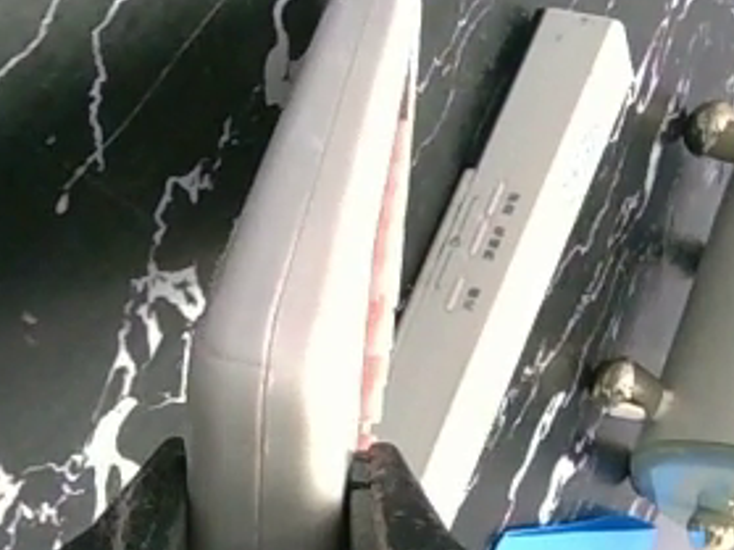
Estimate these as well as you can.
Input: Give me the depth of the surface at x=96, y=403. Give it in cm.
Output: ~18.9 centimetres
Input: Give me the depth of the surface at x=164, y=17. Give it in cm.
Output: ~18.0 centimetres
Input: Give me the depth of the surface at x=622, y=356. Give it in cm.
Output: ~51.9 centimetres
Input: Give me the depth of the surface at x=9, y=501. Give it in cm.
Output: ~17.5 centimetres
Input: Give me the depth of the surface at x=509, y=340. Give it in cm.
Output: ~29.3 centimetres
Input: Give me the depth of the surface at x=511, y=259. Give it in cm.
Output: ~28.5 centimetres
